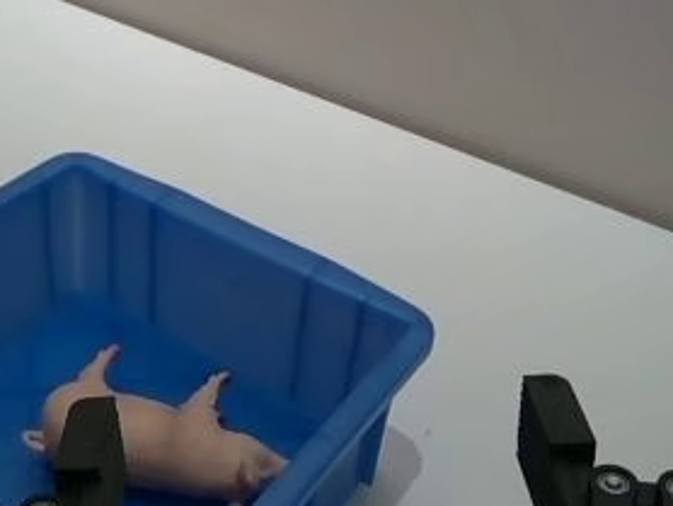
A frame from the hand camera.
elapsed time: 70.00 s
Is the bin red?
No, it's blue.
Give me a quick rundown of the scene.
A blue plastic bin sits on a white surface with a pink toy pig inside it. Two black gripper fingers show at the bottom of the frame, and there's a plain grey area beyond the surface's edge.
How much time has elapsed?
70.00 s have elapsed.
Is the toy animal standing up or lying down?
It's lying on its side.
Judging from the image, how far is the pig at pixel (158, 439) from the spot at (136, 141)? Report lengths in centimeters.
roughly 25.4 cm
Which is further off, the spot at (136, 141) or the pig at pixel (158, 439)?
the spot at (136, 141)
